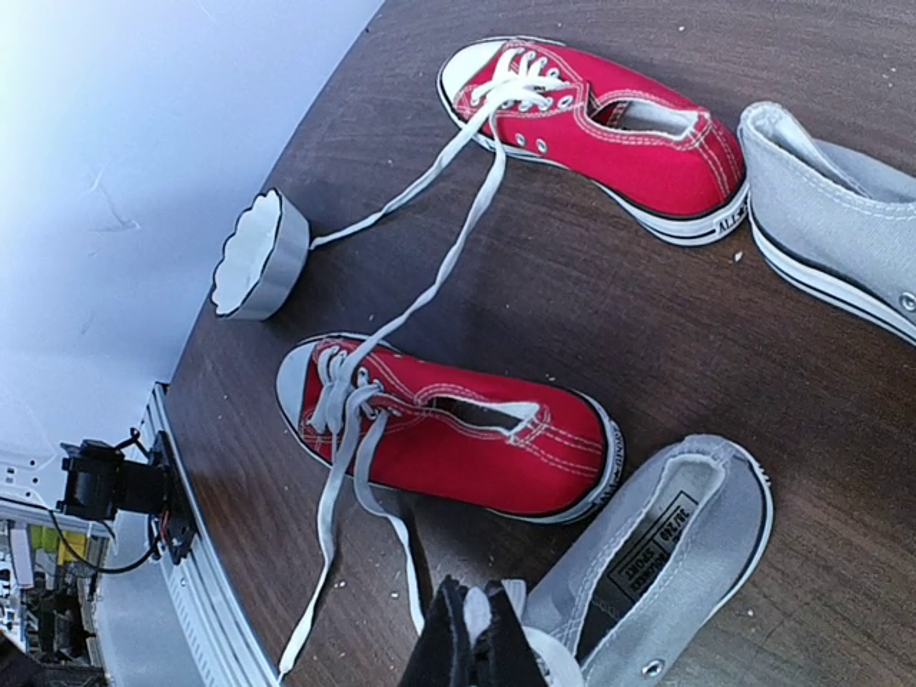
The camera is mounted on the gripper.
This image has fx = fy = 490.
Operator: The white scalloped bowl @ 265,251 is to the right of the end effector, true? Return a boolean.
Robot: false
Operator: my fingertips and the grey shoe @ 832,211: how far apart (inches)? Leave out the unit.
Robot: 6.5
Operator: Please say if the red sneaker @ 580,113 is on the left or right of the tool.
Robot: right
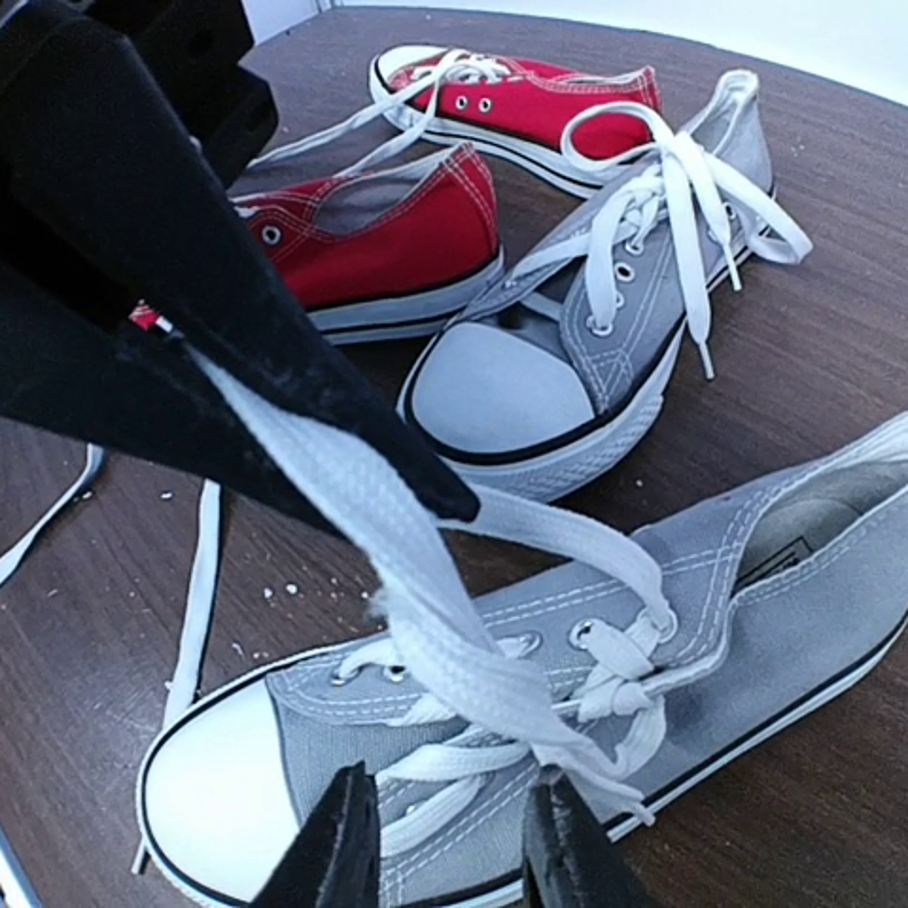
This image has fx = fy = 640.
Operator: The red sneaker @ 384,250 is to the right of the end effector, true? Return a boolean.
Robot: false
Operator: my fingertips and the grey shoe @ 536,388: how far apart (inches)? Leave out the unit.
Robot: 5.6
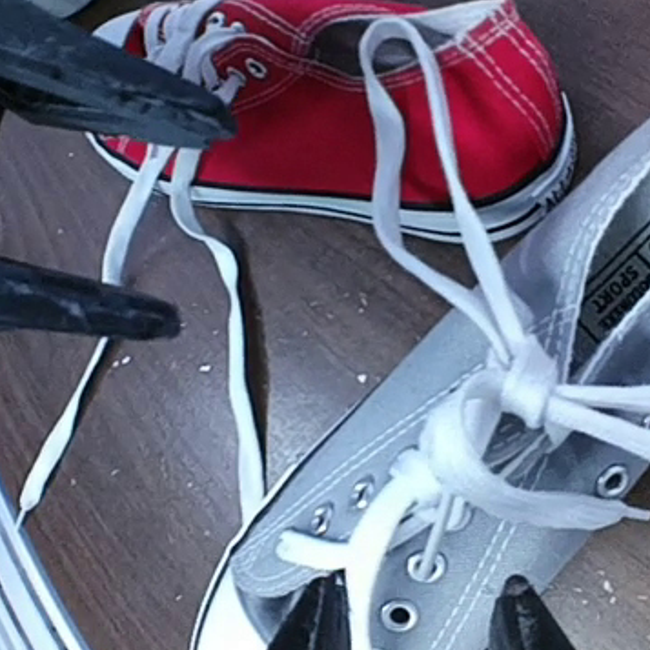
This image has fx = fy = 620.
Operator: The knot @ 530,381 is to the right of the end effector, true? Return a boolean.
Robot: true
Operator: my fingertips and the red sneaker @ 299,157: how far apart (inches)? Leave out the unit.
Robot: 6.0
